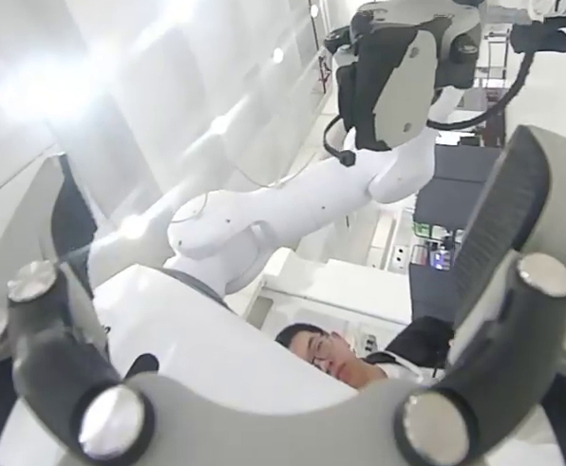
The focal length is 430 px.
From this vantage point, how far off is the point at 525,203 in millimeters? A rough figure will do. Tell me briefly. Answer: Around 81 mm.
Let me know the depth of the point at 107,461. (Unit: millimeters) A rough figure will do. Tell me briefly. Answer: Somewhere near 63 mm.
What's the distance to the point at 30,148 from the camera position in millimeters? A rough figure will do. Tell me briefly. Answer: 4166 mm from the camera.
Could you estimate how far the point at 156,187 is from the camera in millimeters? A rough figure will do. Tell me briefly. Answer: 4822 mm or so.
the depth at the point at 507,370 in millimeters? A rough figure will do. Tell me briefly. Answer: About 71 mm from the camera.
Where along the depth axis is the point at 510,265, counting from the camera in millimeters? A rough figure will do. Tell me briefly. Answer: It's 77 mm away.
